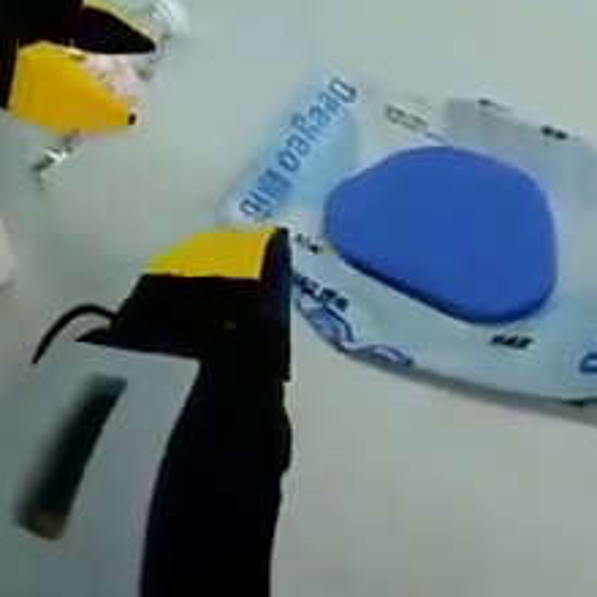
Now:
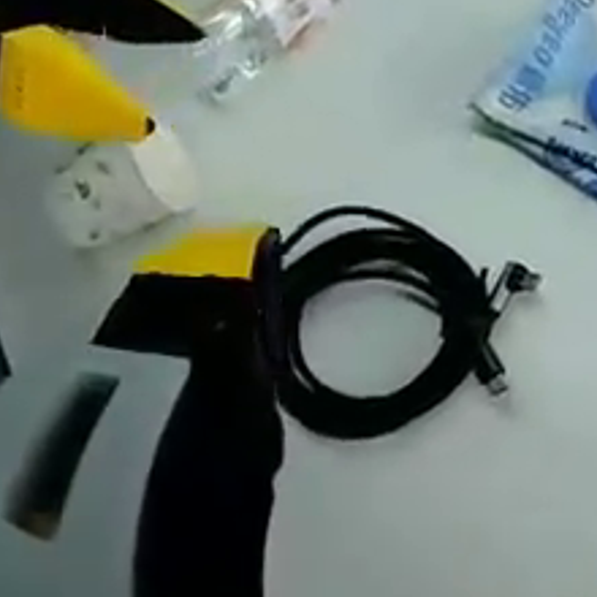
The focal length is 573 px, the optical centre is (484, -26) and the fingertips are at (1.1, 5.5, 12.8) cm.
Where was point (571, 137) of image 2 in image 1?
[299, 257]
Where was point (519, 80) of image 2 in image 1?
[261, 186]
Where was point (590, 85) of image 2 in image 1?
[329, 198]
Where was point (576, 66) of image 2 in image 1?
[326, 172]
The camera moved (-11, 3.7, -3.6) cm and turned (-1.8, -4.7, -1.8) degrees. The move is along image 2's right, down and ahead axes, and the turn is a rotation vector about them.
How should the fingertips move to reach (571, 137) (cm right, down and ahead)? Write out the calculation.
Match in image 1: (299, 257)
Lens distortion: too large to triangulate
Estimated depth ≈ 26.9 cm
Right of the camera ≈ 4.2 cm
Down from the camera ≈ 7.9 cm
From the fingertips = (right, down, depth) - fingertips = (4.2, 7.9, 26.9) - (1.1, 5.5, 12.8) = (3.1, 2.4, 14.1) cm
Between the fingers? no
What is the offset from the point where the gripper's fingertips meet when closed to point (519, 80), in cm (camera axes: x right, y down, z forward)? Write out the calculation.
Match in image 1: (261, 186)
Lens distortion: too large to triangulate
Estimated depth ≈ 30.2 cm
Right of the camera = (x - centre x) · depth / focal length = (519 - 484) · 30.2 / 573 = 1.8 cm
Down from the camera = (y - centre y) · depth / focal length = (80 - (-26)) · 30.2 / 573 = 5.6 cm
From the fingertips = (right, down, depth) - fingertips = (1.8, 5.6, 30.2) - (1.1, 5.5, 12.8) = (0.7, 0.1, 17.4) cm
Between the fingers? no
